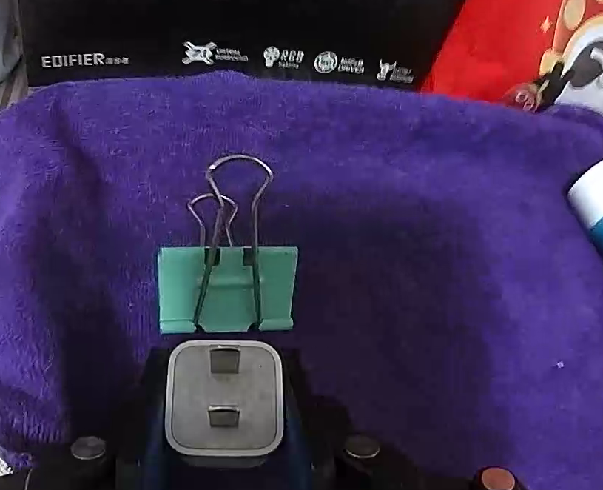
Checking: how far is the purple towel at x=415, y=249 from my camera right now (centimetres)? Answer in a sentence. The estimated depth of the purple towel at x=415, y=249 from the camera is 18 centimetres.
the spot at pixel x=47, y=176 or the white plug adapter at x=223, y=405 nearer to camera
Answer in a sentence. In this photo, of the spot at pixel x=47, y=176 and the white plug adapter at x=223, y=405, the one closer to the camera is the white plug adapter at x=223, y=405.
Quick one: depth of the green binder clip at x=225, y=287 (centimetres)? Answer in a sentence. The green binder clip at x=225, y=287 has a depth from the camera of 13 centimetres.
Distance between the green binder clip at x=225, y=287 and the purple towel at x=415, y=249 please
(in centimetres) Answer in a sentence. The distance separating the green binder clip at x=225, y=287 and the purple towel at x=415, y=249 is roughly 8 centimetres.
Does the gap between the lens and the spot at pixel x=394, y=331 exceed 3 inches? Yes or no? Yes
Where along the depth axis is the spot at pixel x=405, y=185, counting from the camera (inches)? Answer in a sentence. Relative to the camera, the spot at pixel x=405, y=185 sits at a depth of 8 inches.
